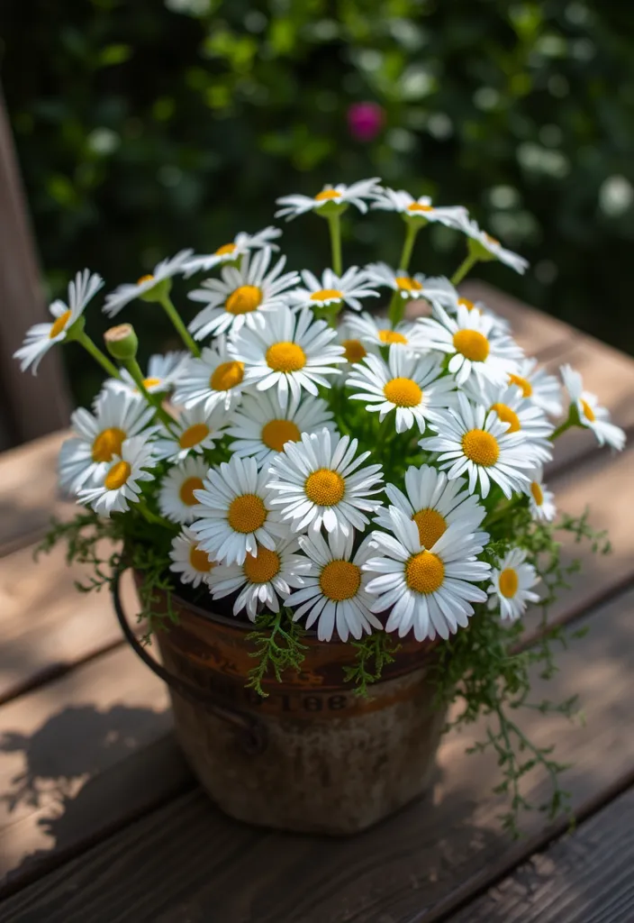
farther from camera: the bouquet of daisies than the flower stem at <180, 324>? Write 1 for yes and 0 for no. 0
From this vantage point, how far off is the rusty metal bucket at <294, 727>? Use inches. Tell me briefly. Maybe 27.2 inches.
The daisy at <426, 579> is how far from the camera? Use inches. Answer in a sentence. The camera is 24.2 inches from the daisy at <426, 579>.
